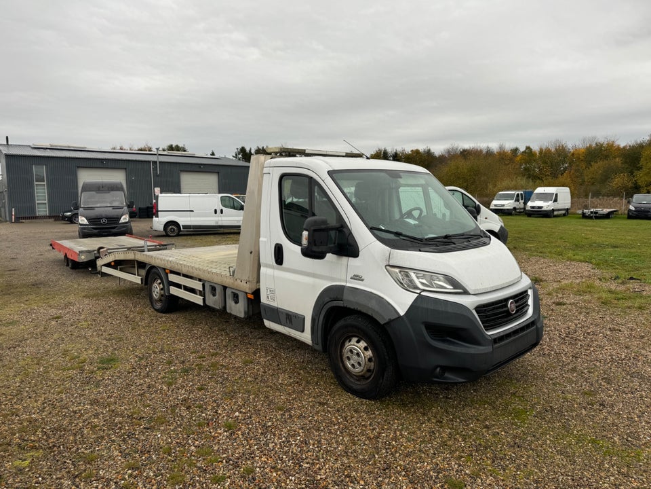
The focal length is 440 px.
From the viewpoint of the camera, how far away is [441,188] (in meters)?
4.64

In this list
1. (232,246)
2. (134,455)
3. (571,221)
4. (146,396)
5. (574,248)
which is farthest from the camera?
(571,221)

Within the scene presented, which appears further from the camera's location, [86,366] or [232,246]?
[232,246]

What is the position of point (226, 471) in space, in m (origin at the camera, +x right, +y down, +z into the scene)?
(-0.66, 1.50, 2.91)

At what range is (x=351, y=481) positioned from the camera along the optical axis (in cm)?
282

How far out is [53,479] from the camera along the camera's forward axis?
2.82 meters

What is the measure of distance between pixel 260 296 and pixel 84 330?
2.78 meters

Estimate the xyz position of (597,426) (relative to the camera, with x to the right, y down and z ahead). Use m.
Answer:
(2.13, 1.43, 3.45)

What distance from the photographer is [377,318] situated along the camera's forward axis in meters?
3.43

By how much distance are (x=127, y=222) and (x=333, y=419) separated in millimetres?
13495

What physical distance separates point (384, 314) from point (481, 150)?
64.8 metres

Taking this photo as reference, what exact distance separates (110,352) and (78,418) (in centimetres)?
148

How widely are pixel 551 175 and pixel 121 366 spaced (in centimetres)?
5369

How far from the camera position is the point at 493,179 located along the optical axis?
44.5m

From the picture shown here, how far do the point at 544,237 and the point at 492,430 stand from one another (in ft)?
50.3

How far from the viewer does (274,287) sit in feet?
14.4

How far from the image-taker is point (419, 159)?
66812 mm

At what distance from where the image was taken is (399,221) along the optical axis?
3879mm

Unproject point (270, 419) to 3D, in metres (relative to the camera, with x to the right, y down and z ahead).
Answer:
(-0.44, 1.41, 3.54)

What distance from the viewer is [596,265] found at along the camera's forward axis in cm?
1027

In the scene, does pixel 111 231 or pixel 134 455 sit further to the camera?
pixel 111 231

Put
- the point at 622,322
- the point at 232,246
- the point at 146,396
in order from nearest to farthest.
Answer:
the point at 146,396, the point at 622,322, the point at 232,246
